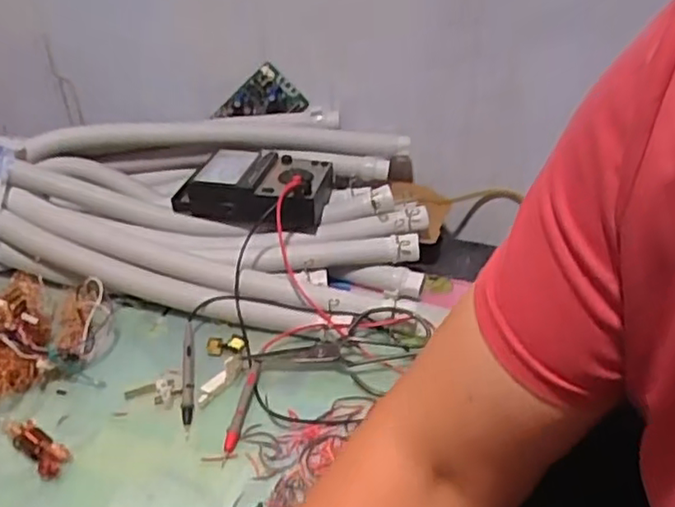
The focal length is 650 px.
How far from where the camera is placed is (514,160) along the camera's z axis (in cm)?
101.8

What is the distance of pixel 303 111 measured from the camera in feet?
3.069

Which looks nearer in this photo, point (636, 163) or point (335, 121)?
point (636, 163)

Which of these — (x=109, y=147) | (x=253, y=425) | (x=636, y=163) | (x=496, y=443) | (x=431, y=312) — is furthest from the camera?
(x=109, y=147)

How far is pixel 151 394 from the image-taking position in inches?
25.70

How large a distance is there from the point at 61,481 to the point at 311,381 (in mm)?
249

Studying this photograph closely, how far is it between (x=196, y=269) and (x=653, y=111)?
57.7cm

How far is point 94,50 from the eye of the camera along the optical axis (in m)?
1.028

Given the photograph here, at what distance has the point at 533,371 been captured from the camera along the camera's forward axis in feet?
0.949

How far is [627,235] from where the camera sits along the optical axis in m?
0.256

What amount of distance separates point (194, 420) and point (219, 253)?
218 mm

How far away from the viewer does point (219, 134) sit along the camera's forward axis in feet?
2.897

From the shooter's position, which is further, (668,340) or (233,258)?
(233,258)

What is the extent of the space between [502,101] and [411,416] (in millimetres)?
702

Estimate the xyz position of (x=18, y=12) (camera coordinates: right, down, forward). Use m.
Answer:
(-0.414, -0.312, 0.848)

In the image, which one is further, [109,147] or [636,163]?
[109,147]

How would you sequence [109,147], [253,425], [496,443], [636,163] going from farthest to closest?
1. [109,147]
2. [253,425]
3. [496,443]
4. [636,163]

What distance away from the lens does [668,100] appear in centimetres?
23.9

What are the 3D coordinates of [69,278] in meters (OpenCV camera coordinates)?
(-0.311, 0.029, 0.760)

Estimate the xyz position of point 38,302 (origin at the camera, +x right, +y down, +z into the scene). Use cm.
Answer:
(-32.3, 5.3, 70.6)

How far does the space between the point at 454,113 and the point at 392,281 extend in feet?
0.907

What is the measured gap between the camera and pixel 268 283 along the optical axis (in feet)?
2.430

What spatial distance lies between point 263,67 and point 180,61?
0.634ft
